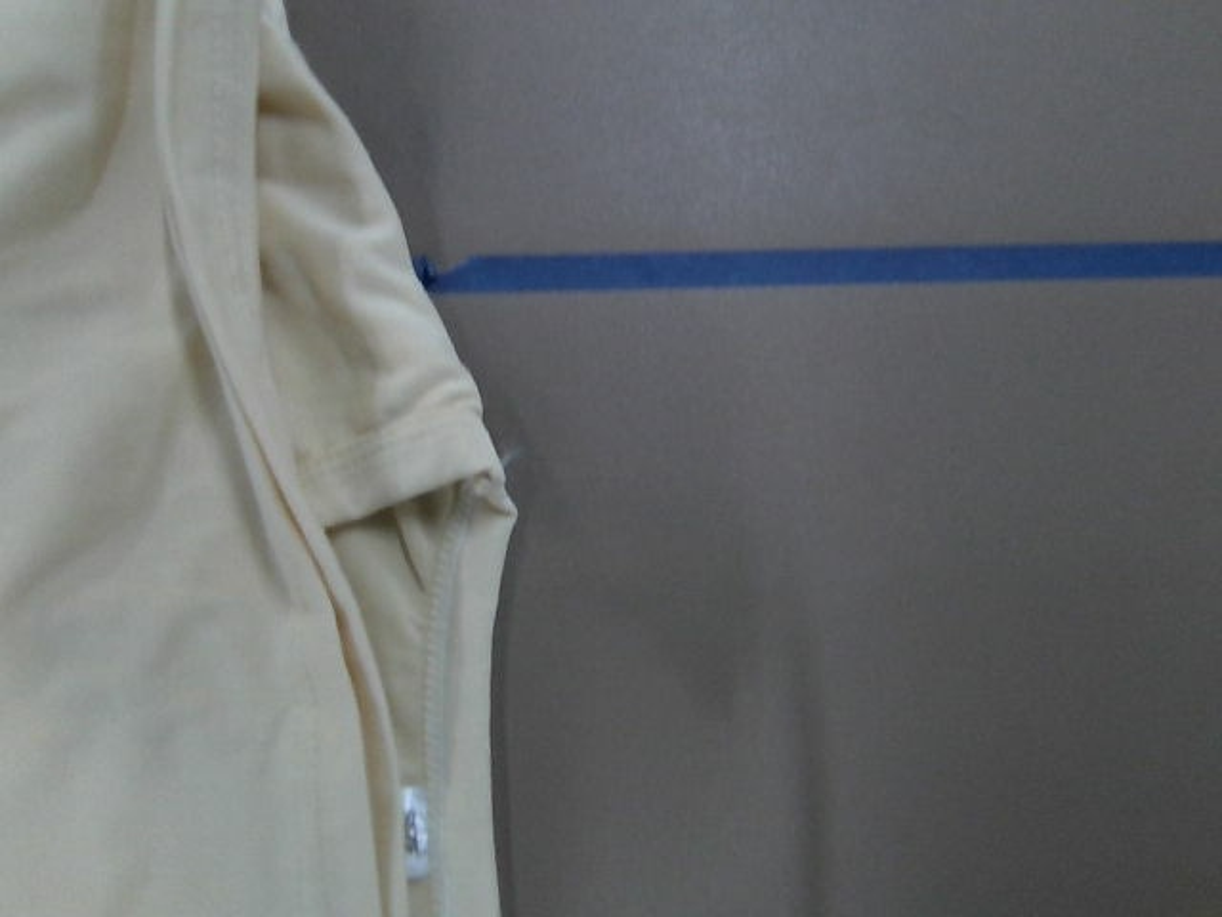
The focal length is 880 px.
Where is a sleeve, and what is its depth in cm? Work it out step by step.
Location: (396, 457)
Endpoints: (302, 478), (485, 431)
Span in the image = √((485 − 302)² + (478 − 431)²) = 189 px
True span ≈ 4.8 cm
Distance from the camera = focal length × true span / span in the image = 880 × 4.8 / 189 = 22.3 cm
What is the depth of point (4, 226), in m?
0.222
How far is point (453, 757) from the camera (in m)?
0.213
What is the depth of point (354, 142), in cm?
23.2
